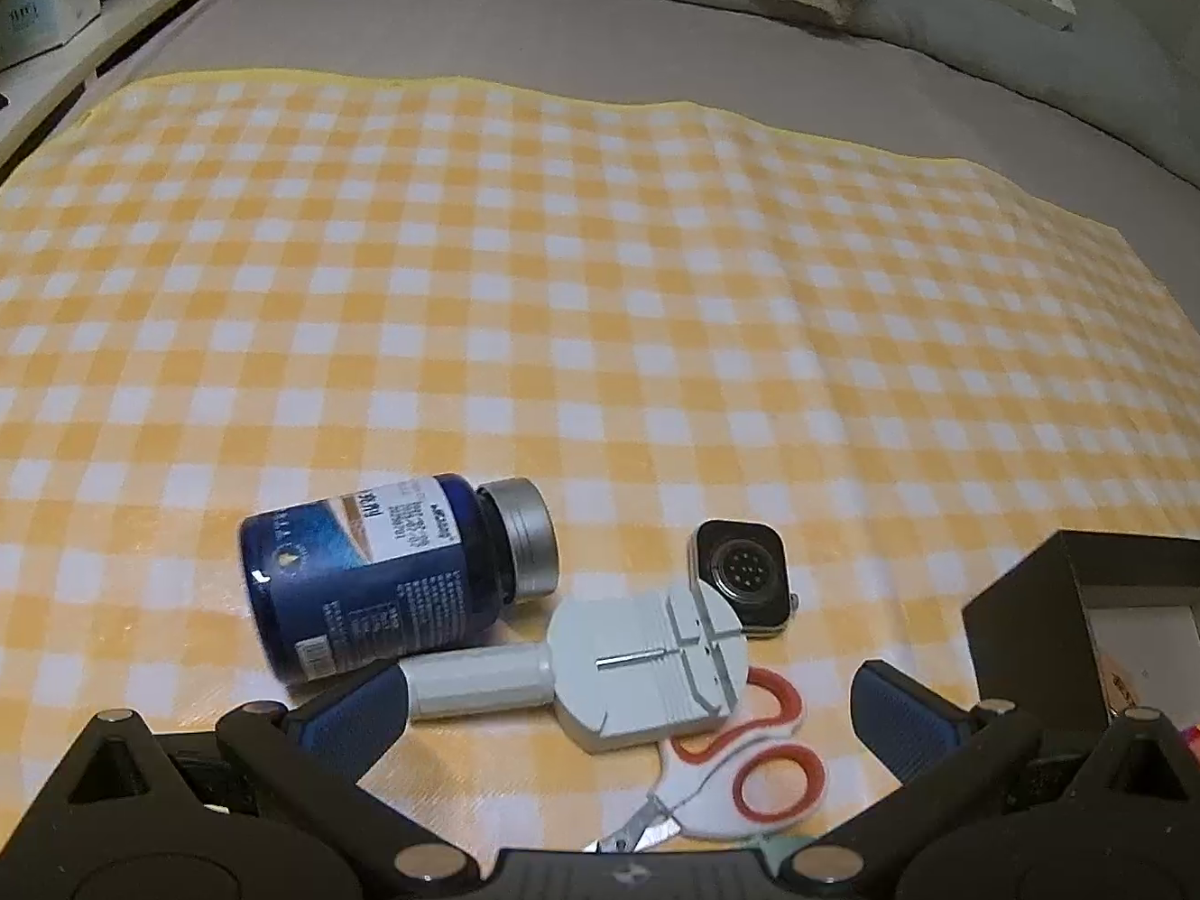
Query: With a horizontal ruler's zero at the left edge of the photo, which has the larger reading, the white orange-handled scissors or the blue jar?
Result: the white orange-handled scissors
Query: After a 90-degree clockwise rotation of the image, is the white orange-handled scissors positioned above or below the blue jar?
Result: below
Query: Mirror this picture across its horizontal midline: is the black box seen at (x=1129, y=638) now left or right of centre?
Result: right
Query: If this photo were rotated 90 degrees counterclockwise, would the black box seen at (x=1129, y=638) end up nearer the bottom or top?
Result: top
